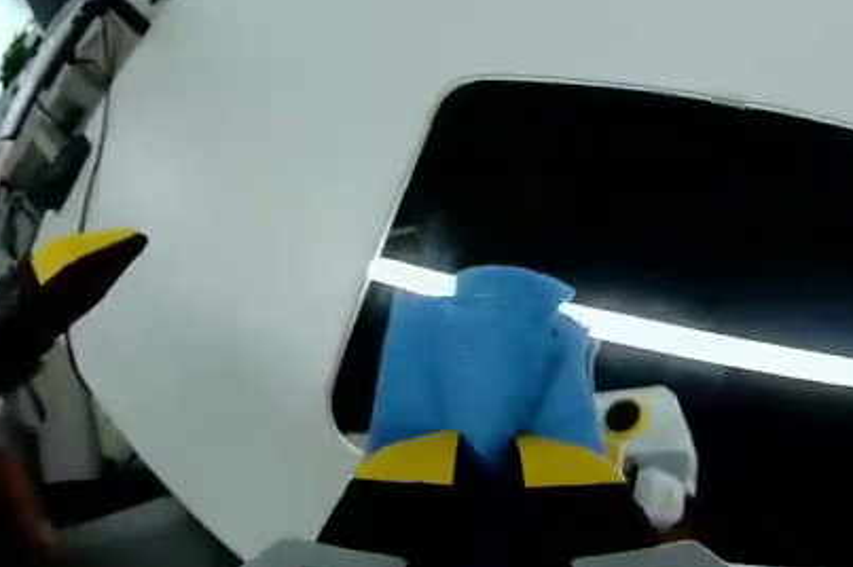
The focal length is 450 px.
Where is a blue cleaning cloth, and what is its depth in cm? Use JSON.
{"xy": [485, 362], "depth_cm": 10.7}
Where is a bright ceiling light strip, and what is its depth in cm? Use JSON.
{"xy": [612, 326], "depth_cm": 13.4}
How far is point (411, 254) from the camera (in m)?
0.168
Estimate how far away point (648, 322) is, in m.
0.130
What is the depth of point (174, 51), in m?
0.375
